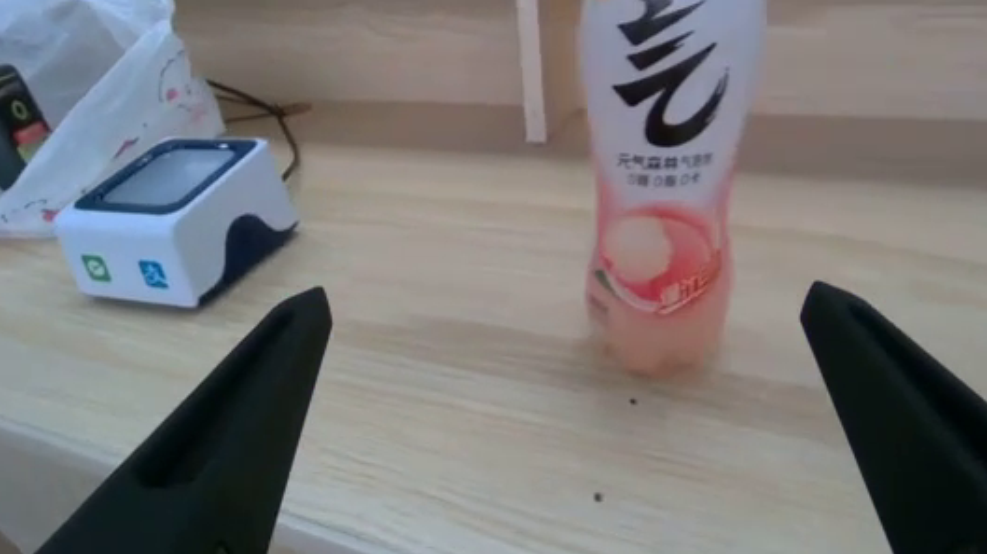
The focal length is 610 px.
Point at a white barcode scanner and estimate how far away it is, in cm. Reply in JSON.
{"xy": [174, 228], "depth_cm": 34.7}
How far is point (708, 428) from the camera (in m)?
0.260
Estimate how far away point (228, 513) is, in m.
0.079
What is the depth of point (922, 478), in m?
0.088
